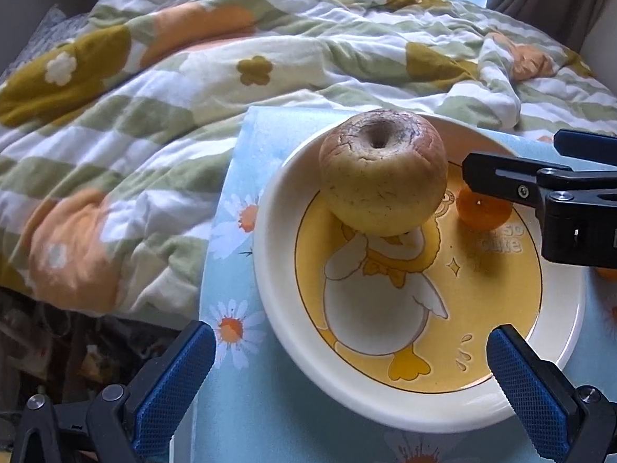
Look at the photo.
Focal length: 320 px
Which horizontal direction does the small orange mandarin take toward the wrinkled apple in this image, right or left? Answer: Left
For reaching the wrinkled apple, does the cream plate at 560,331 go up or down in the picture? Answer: Up
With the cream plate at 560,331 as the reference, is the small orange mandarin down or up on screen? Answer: Up
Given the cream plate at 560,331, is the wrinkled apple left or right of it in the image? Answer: Left
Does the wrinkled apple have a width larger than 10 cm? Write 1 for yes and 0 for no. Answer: 0
